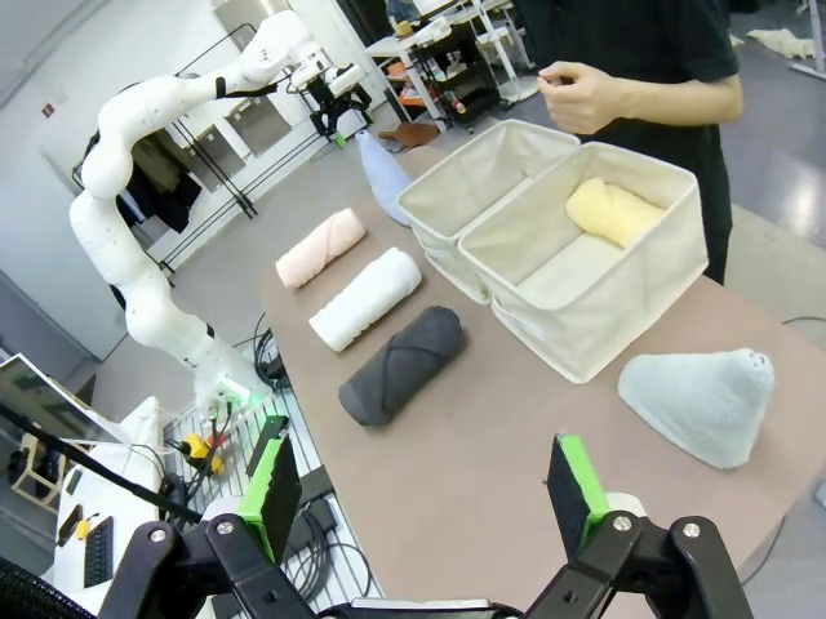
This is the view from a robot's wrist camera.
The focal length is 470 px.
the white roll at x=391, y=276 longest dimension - 20.7 centimetres
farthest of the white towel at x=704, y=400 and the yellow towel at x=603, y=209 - the yellow towel
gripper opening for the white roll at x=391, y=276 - 8.0 centimetres
